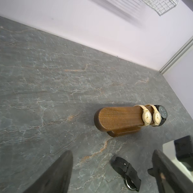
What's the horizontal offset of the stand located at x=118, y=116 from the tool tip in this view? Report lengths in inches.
right 0.7 inches
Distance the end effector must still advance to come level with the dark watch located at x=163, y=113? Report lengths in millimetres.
215 millimetres
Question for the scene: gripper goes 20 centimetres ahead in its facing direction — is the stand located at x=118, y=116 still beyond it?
nope
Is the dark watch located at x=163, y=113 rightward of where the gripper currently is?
yep
